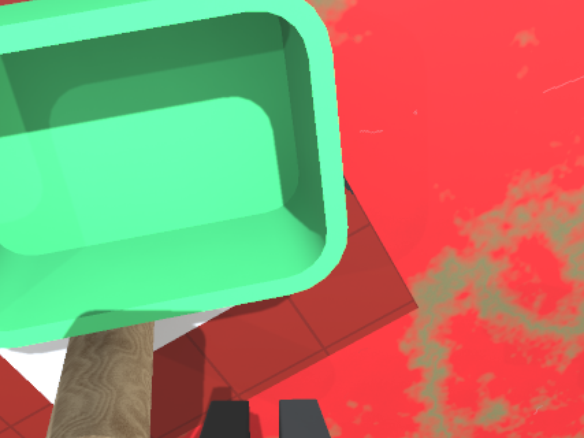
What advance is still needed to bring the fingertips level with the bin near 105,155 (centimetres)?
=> The bin near 105,155: 11.3 centimetres.
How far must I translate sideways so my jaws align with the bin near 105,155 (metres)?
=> Maybe 0.056 metres to the left.
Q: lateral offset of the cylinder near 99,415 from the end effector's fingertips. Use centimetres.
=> Close to 4.7 centimetres to the left.
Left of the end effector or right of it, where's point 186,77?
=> Going by the photo, left.
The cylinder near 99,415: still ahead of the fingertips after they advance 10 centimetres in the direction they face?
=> No
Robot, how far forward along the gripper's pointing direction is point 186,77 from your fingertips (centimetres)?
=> It's 11.2 centimetres.
